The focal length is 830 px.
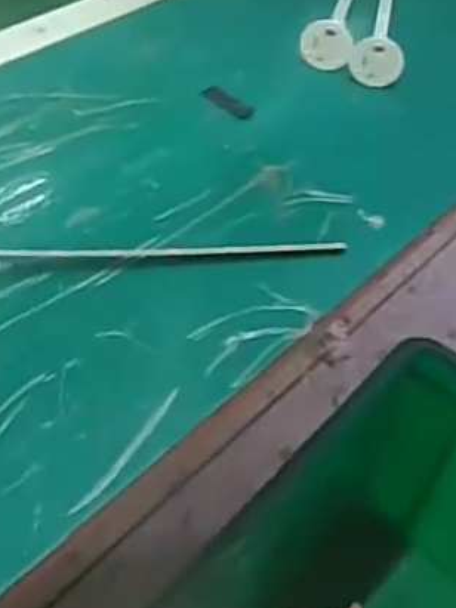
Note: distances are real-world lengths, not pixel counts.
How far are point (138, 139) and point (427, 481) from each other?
647mm

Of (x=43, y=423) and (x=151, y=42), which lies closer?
(x=43, y=423)

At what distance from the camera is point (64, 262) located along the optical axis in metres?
0.463

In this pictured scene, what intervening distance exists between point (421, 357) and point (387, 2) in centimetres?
40.7

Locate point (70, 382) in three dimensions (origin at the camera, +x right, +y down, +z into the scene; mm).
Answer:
(-78, 38, 416)

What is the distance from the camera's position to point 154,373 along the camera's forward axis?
425mm

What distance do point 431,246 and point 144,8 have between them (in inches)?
42.65

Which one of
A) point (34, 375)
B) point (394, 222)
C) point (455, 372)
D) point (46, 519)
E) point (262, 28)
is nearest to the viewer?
point (46, 519)

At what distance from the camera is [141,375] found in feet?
1.391

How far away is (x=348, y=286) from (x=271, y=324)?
56mm

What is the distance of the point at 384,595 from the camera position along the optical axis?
1252 millimetres

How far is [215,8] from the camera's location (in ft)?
2.138

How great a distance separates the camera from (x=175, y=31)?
620mm

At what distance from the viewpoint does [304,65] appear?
0.621 meters

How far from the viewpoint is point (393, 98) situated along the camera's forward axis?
60.3 cm

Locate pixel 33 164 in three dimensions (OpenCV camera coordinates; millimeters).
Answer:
(-122, -87, 507)

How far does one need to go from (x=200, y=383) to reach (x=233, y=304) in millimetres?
56

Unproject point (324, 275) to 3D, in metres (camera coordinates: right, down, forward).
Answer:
(0.056, -0.017, 0.485)

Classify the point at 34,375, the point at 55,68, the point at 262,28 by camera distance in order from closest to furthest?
the point at 34,375 → the point at 55,68 → the point at 262,28

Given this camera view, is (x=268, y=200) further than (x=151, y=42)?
No

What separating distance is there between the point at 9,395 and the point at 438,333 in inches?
46.40

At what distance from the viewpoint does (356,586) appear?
44.85 inches

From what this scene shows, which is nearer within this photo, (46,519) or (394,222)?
(46,519)
